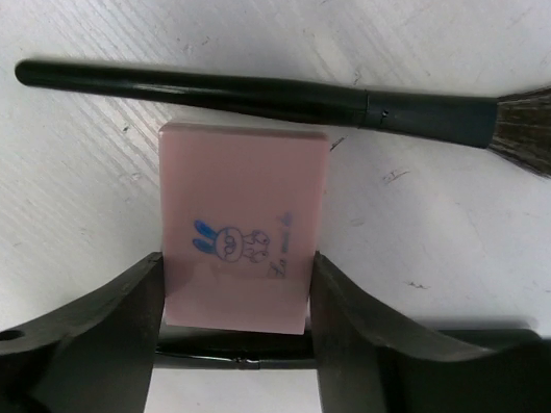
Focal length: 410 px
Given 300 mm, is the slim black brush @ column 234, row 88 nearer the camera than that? yes
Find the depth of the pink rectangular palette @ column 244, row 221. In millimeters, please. 132 mm
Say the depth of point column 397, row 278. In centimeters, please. 15.4 cm
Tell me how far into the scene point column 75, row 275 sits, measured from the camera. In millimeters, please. 152 mm
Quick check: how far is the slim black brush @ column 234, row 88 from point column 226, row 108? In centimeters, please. 0.7 cm
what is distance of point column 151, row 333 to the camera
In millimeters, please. 119 mm
